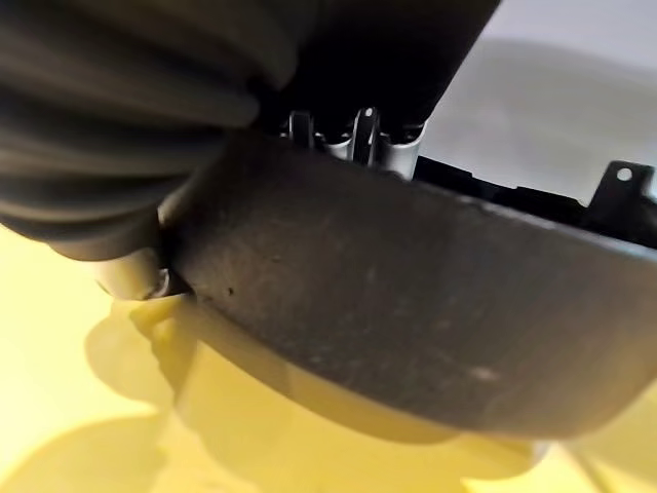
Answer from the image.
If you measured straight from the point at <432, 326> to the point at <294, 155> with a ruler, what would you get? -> It comes to 5.0 cm.
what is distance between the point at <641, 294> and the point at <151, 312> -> It comes to 16.3 cm.
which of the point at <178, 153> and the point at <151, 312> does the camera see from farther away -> Looks like the point at <151, 312>.
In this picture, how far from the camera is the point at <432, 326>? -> Looks like 7.4 cm.
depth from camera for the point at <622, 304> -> Close to 6.7 cm.
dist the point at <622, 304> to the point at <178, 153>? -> 9.6 cm
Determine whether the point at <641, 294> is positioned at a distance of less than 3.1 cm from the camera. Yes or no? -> No
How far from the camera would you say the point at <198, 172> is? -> Estimated at 8.4 cm.
